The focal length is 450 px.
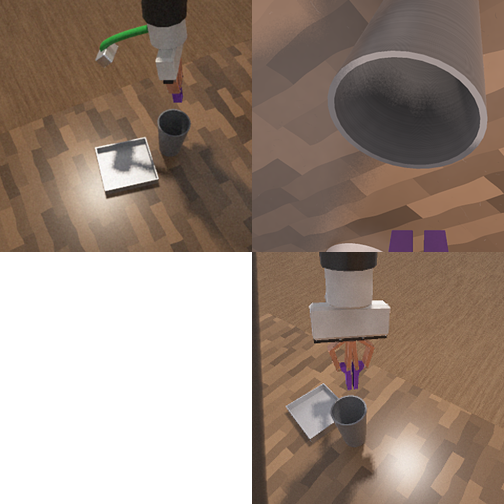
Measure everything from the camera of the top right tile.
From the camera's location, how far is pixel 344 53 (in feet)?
1.04

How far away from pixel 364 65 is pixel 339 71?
0.05 meters

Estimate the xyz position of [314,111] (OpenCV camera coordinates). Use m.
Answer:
(-0.051, -0.012, 0.367)

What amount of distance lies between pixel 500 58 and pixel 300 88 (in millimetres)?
154

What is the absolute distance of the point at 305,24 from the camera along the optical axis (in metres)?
0.31

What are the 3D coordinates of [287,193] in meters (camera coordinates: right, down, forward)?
(-0.092, 0.069, 0.465)

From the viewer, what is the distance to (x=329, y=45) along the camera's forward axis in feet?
1.03

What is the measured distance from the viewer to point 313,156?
16.15 inches

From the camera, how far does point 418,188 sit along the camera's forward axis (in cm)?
41.1

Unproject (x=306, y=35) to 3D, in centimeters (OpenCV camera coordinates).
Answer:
(-4.9, -6.2, 31.4)

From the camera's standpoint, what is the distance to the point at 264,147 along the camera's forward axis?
41.7cm

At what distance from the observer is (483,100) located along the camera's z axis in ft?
0.59

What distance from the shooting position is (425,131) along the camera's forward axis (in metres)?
0.23

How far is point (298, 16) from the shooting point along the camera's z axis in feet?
0.99
